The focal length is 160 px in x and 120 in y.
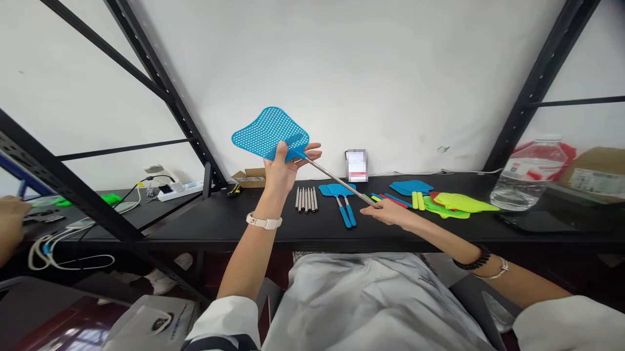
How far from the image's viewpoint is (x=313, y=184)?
639mm

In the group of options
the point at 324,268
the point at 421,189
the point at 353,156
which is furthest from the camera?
the point at 353,156

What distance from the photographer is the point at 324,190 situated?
1.861 feet

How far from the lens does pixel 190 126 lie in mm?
602

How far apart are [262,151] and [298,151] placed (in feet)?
0.189

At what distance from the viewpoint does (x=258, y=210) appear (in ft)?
0.802

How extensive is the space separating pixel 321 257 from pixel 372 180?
0.411 metres

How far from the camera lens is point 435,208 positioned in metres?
0.400

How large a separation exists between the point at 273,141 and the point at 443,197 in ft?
1.626

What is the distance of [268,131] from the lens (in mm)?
249

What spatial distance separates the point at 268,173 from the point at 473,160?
2.587 ft

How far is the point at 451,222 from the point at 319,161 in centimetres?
47.3

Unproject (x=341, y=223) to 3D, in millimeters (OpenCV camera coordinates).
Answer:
(65, 161, 394)

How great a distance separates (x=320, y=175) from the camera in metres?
0.644

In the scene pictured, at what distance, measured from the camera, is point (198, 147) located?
65.4cm

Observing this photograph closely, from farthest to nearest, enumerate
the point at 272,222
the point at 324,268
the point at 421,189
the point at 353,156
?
the point at 353,156 → the point at 421,189 → the point at 324,268 → the point at 272,222

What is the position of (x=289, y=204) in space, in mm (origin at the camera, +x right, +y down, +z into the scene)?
(-87, 123, 507)

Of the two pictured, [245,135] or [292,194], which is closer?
[245,135]

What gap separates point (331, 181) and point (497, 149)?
2.052 feet

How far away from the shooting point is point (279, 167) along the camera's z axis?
236 millimetres

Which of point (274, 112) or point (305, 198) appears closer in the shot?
point (274, 112)

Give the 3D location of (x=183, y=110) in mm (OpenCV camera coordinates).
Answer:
(-486, -317, 571)
